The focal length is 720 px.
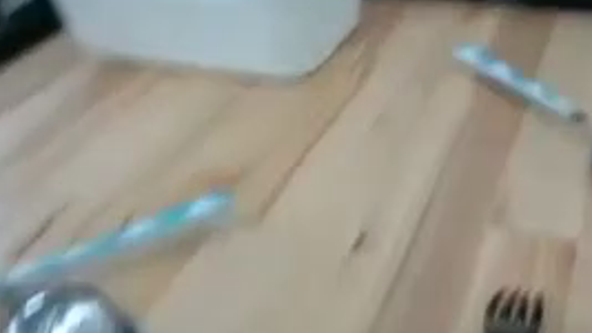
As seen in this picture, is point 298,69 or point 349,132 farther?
point 298,69

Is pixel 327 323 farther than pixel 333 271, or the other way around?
pixel 333 271

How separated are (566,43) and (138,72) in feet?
0.99

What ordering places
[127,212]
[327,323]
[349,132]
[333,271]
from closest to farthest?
[327,323] → [333,271] → [127,212] → [349,132]

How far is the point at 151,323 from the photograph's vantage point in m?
0.32

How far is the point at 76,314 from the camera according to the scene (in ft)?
1.02

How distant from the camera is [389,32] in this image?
552mm

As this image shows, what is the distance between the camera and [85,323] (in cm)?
30.8

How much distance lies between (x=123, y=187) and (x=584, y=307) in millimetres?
247

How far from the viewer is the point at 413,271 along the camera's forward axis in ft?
1.06

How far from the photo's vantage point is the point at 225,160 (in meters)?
0.42

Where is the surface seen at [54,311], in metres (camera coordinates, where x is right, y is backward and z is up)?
(-0.096, -0.315, -0.060)

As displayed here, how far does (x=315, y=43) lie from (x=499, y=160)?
0.17m

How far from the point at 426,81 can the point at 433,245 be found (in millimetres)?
172

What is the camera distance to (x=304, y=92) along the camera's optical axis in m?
0.48

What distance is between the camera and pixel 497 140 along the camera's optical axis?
0.41 meters

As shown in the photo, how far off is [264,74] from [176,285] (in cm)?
20.0

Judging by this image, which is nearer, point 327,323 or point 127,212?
point 327,323

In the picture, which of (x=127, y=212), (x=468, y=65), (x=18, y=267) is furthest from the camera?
(x=468, y=65)

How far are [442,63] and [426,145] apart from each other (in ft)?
0.36

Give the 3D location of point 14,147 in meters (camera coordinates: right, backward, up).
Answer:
(-0.155, -0.457, 0.009)

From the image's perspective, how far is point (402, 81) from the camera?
484 millimetres

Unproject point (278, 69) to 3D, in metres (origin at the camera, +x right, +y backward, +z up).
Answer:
(-0.009, -0.493, 0.062)
